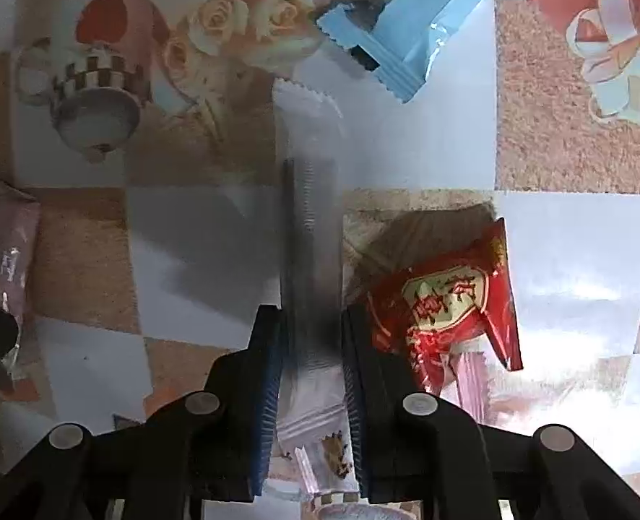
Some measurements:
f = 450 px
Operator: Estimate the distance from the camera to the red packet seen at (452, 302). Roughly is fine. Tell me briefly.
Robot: About 13 centimeters from the camera.
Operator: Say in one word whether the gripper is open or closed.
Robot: Open
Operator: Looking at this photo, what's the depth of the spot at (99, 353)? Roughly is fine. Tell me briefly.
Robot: About 19 centimeters.
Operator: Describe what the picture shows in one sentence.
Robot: A black two-fingered gripper reaches over a patterned surface with a clear plastic packet between its fingers and several other wrapped items around it, including a red one and a blue one.
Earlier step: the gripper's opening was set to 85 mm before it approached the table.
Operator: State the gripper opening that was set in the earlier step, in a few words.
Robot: 85 mm
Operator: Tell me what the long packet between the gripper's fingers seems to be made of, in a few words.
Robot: Clear, thin plastic
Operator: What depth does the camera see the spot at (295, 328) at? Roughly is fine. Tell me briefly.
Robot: Close to 12 centimeters.
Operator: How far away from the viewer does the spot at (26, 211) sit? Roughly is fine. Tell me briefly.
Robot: That's 17 centimeters.
